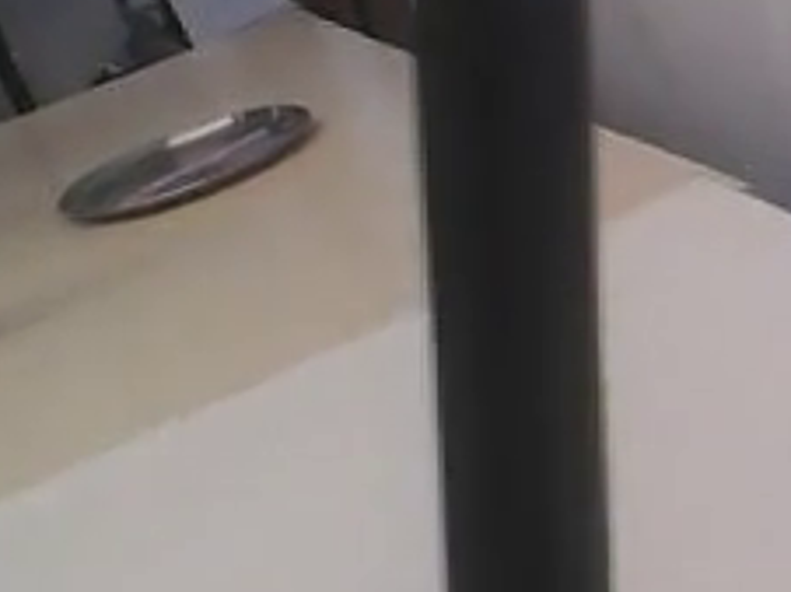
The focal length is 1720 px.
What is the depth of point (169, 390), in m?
1.165
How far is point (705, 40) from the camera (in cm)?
132.7
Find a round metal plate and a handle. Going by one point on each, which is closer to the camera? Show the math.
Round metal plate: pixel (190, 162), depth ≈ 177.4 cm
Handle: pixel (516, 359), depth ≈ 9.2 cm
Compare the depths: 9.2 < 177.4
Closer to the camera: handle
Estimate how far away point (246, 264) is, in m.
1.387
